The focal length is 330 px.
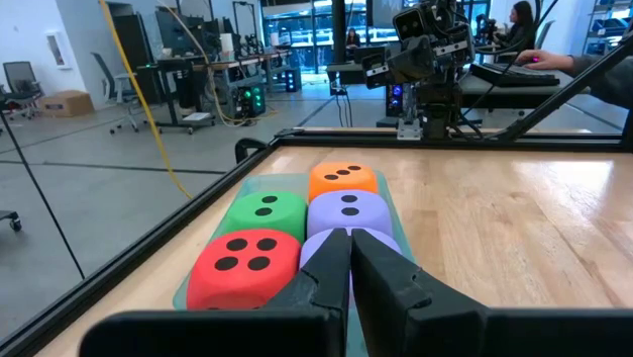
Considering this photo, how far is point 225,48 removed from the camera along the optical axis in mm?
4347

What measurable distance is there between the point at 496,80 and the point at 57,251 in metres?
2.351

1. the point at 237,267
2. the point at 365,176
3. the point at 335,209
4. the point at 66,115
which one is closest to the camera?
the point at 237,267

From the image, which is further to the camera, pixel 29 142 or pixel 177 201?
pixel 29 142

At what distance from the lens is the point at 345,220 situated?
285 millimetres

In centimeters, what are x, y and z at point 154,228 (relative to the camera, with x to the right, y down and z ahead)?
(-21.5, 6.6, 43.2)

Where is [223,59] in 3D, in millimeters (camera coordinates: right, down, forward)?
(-1241, -1589, 4373)

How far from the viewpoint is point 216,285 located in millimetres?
208

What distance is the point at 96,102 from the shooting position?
533.4 cm

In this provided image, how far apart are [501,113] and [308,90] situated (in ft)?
15.800

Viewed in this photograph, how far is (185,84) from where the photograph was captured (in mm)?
4538

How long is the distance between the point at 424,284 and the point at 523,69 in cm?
116.5

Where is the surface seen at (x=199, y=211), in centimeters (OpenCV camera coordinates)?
(-17.6, 5.0, 49.0)

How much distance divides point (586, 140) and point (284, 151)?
0.616 metres

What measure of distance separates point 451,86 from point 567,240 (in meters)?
0.377

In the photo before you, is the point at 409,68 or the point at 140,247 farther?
the point at 409,68

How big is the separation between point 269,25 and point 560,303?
5441 mm

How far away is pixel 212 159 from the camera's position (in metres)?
3.223

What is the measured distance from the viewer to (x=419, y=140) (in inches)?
27.61

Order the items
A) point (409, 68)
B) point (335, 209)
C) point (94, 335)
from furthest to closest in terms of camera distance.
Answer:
1. point (409, 68)
2. point (335, 209)
3. point (94, 335)

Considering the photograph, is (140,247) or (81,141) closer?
(140,247)

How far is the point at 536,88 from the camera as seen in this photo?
3.013 feet

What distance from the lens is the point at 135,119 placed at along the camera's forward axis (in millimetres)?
4809
